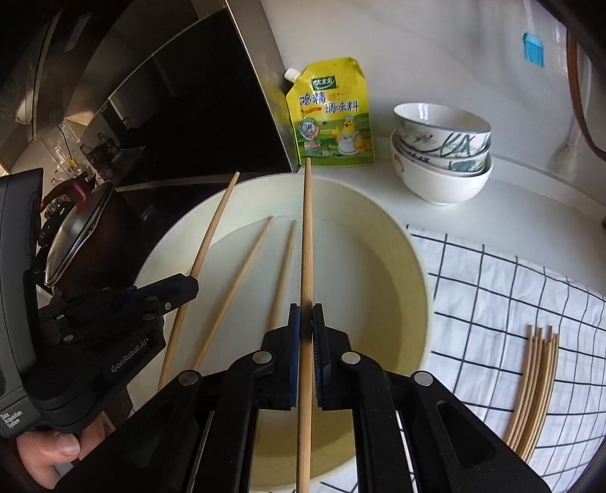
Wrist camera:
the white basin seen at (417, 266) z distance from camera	151 mm
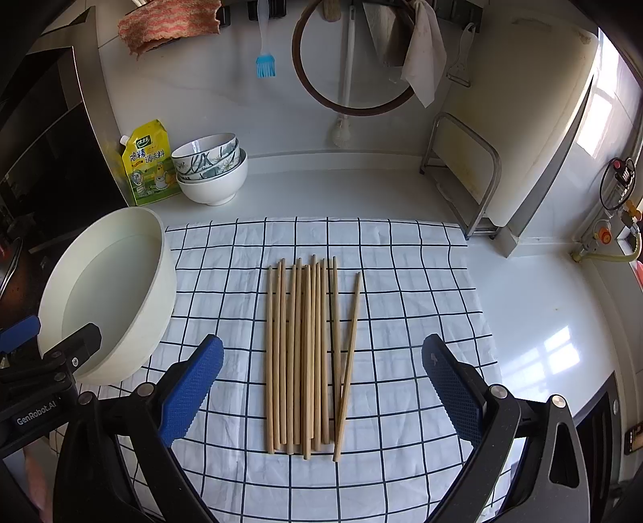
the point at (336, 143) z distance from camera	440 mm
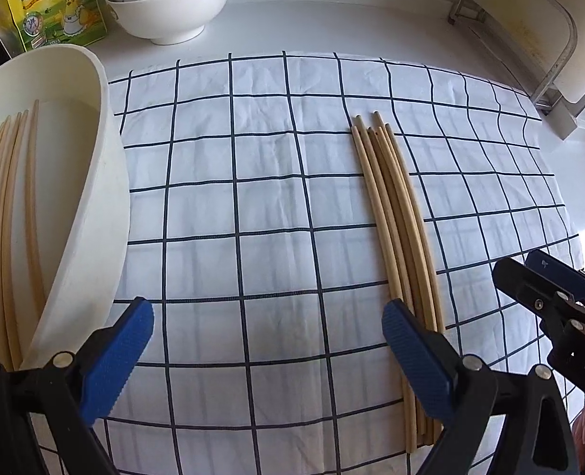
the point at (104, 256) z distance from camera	115 mm
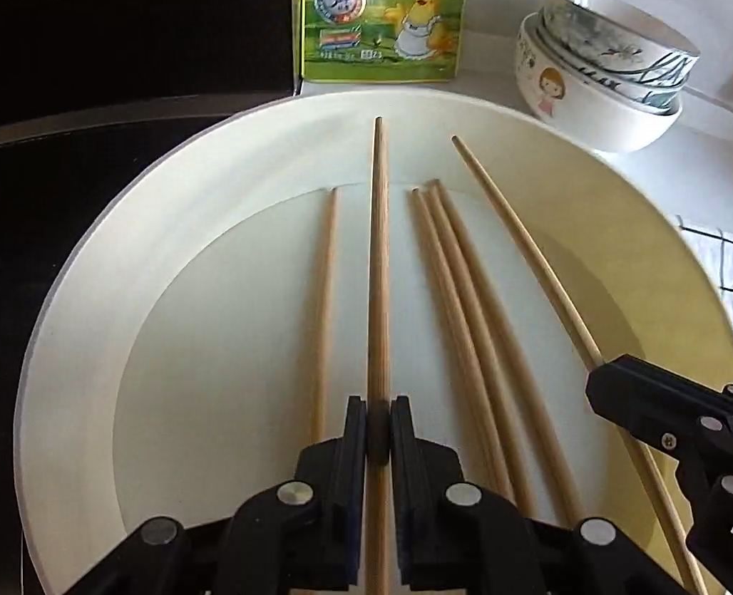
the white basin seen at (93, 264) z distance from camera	142 mm
